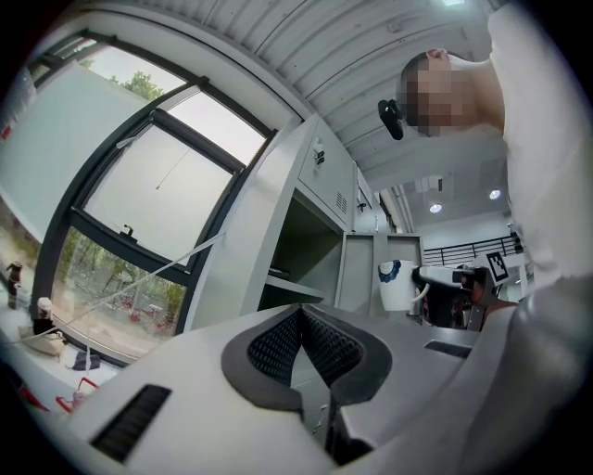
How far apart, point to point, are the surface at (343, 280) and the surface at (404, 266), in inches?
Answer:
8.3 inches
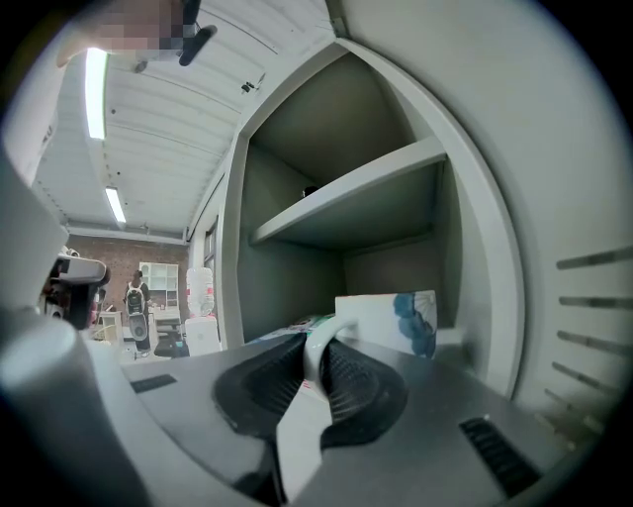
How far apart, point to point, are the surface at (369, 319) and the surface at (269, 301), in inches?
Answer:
7.7 inches
